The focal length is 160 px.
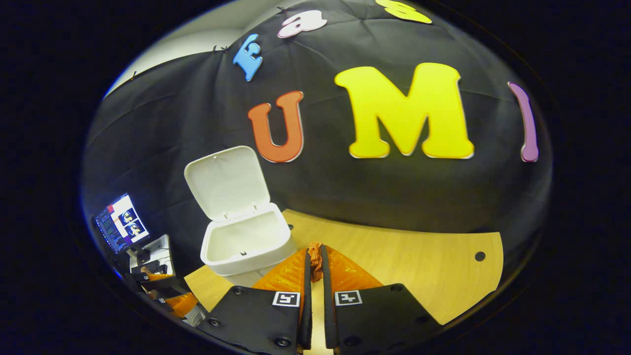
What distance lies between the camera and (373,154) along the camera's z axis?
43.3 centimetres

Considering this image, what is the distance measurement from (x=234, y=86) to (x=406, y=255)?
1119mm

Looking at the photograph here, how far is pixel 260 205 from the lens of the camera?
1.390ft

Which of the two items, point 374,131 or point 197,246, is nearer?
point 374,131

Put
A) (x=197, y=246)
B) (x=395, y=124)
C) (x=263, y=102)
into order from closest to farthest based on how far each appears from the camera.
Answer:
(x=395, y=124), (x=263, y=102), (x=197, y=246)

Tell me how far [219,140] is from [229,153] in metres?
0.667

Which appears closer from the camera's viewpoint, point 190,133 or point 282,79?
point 282,79

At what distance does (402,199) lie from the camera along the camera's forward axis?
1.475 feet

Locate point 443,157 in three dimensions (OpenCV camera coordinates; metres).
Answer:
(0.343, -0.077, 0.317)

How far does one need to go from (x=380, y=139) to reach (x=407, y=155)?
0.300 ft

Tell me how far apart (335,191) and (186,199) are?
0.855 m

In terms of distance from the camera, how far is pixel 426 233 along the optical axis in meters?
0.490

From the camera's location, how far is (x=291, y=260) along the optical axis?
11.4 centimetres

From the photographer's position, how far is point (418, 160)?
364mm

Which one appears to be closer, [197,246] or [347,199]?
[347,199]

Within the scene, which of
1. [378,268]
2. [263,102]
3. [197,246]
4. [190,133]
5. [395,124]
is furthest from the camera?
[197,246]

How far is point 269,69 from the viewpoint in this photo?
0.443m

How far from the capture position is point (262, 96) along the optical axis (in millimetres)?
528

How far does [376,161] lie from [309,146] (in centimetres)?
23.2

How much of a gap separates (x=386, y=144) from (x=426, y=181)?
17.0cm

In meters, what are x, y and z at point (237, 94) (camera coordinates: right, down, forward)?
(-0.380, -0.488, 0.593)

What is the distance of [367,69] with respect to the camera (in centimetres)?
30.7

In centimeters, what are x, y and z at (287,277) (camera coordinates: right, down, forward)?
(-1.8, 7.1, 8.6)
